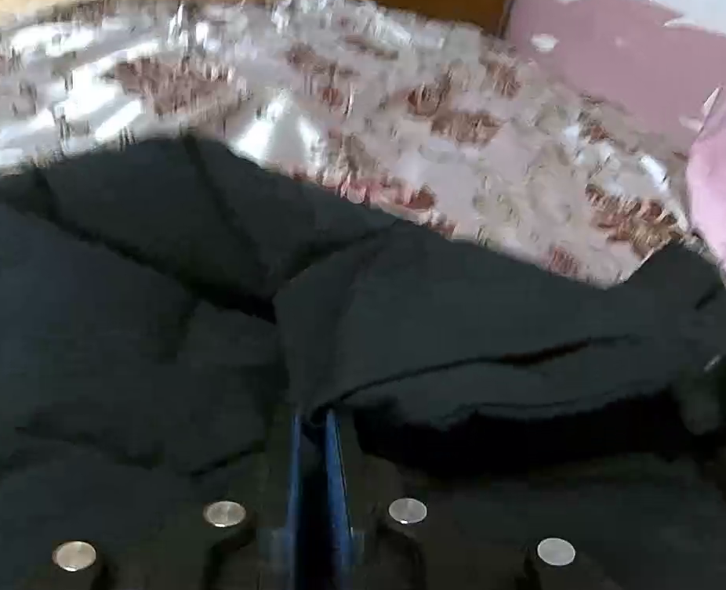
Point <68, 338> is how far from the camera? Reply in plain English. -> The distance between the lens and point <68, 338> is 0.128 m.
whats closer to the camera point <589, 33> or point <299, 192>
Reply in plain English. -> Out of point <589, 33> and point <299, 192>, closest to the camera is point <299, 192>.
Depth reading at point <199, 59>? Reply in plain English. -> The distance from the camera to point <199, 59> is 0.481 m.
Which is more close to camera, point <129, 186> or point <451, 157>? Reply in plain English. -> Comparing how far point <129, 186> and point <451, 157> are from the camera, the nearer is point <129, 186>.
